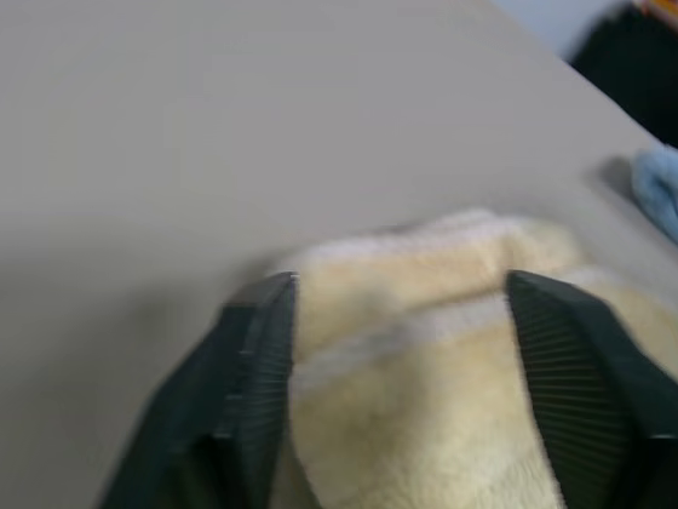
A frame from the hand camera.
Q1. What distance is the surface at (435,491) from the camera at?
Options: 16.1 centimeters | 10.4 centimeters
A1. 10.4 centimeters

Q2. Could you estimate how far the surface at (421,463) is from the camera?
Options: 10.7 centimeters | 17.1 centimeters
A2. 10.7 centimeters

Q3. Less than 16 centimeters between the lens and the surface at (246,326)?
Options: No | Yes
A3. Yes

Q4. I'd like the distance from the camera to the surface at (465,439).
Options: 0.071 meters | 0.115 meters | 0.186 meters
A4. 0.115 meters

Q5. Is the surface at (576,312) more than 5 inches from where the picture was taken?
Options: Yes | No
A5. No

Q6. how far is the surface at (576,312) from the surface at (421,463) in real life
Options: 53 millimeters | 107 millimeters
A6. 53 millimeters

